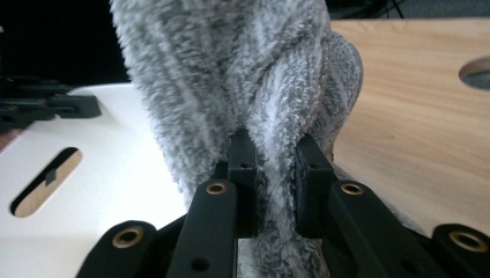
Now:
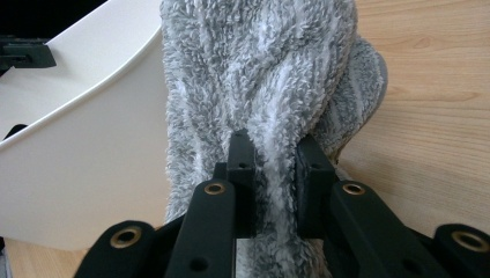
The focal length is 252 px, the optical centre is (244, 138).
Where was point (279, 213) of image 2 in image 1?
moved
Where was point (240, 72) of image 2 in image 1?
moved
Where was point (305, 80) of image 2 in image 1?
moved
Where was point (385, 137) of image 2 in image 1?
out of view
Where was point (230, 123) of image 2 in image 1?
moved
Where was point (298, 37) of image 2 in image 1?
moved
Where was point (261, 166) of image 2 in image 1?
moved
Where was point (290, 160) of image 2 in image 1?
moved
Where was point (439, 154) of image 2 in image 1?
out of view
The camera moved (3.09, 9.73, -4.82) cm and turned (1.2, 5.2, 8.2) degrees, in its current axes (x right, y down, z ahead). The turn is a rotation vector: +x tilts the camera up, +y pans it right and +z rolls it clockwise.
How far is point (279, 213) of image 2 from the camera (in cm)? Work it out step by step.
Match in image 1: it moved, so can't triangulate
Depth by eye ≈ 8.3 cm
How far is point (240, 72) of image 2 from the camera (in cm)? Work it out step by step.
Match in image 1: it moved, so can't triangulate
Depth by eye ≈ 9.4 cm
